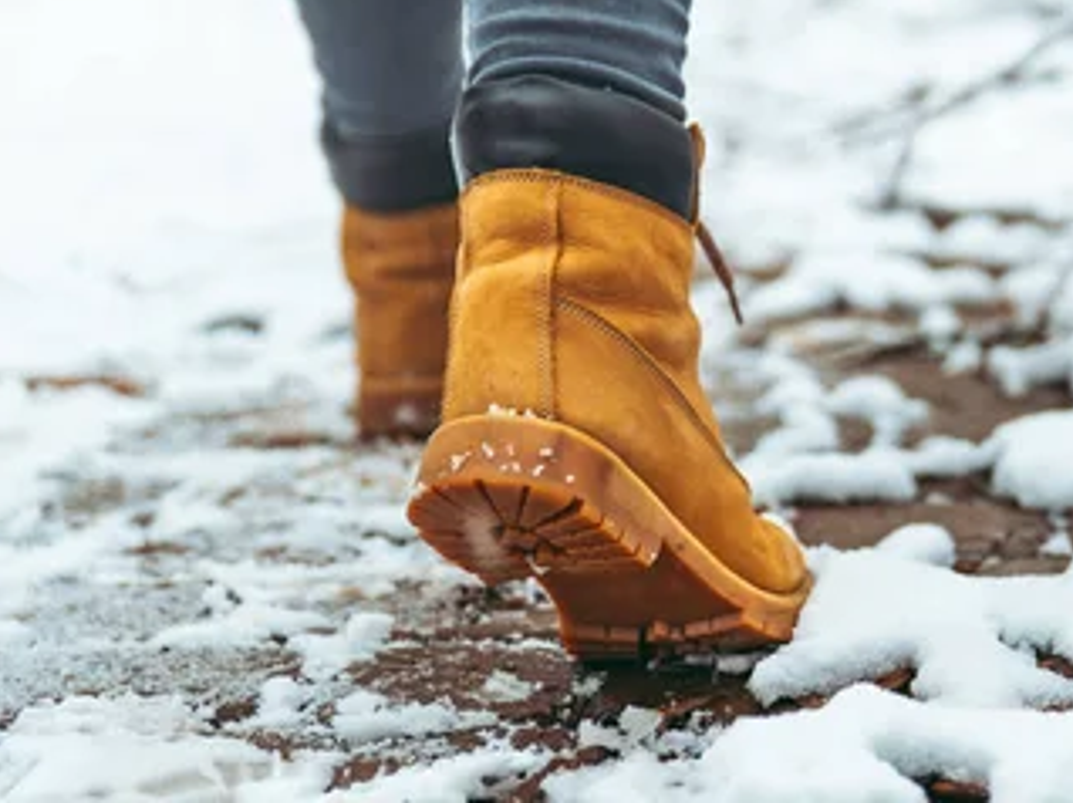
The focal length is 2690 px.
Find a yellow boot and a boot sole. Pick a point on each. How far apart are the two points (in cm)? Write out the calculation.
Yellow boot: at (592, 389), depth ≈ 92.5 cm
Boot sole: at (585, 541), depth ≈ 90.6 cm
Difference across the image ≈ 4.9 cm
Depth difference = 92.5 − 90.6 = 1.9 cm
Straight-line distance = √(difference across the image² + depth difference²) = √(4.9² + 1.9²) = 5.3 cm
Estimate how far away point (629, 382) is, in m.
0.943
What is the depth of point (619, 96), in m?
0.952
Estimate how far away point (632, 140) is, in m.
0.955
